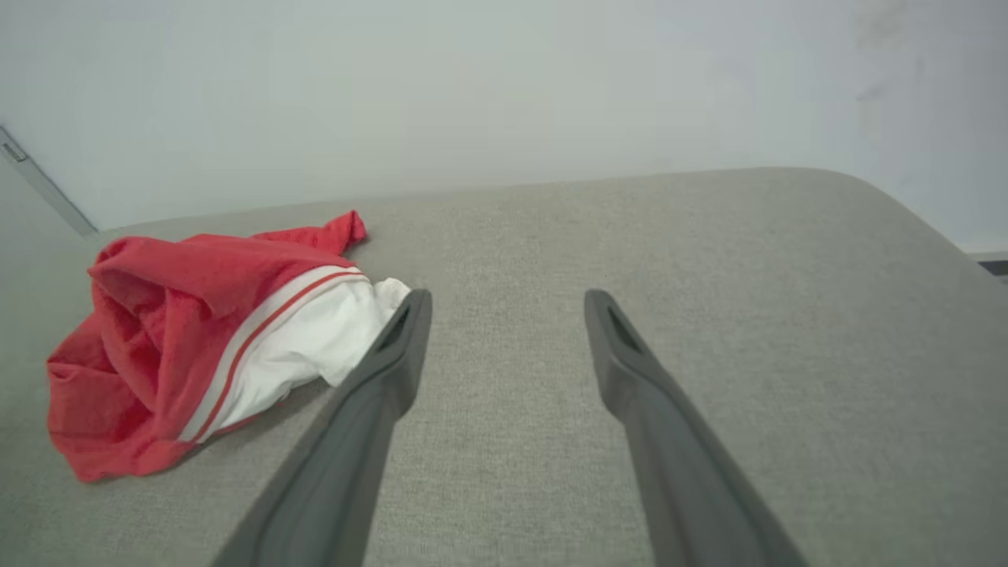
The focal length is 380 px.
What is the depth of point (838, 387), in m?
0.22
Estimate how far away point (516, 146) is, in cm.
58.8
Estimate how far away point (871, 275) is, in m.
0.28
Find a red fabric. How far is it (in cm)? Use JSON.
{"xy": [176, 290], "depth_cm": 20.7}
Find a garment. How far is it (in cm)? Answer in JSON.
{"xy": [232, 316], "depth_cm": 22.8}
